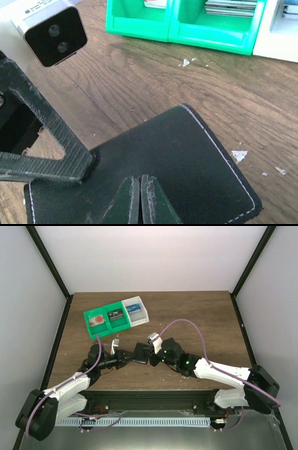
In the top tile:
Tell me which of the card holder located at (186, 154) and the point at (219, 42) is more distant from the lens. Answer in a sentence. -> Depth comparison of the card holder located at (186, 154) and the point at (219, 42): the farther is the point at (219, 42).
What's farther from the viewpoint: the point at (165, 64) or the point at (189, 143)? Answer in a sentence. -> Comparing how far the point at (165, 64) and the point at (189, 143) are from the camera, the farther is the point at (165, 64).
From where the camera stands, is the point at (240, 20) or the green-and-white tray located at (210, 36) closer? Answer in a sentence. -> Of the point at (240, 20) and the green-and-white tray located at (210, 36), nearest the camera position is the green-and-white tray located at (210, 36).
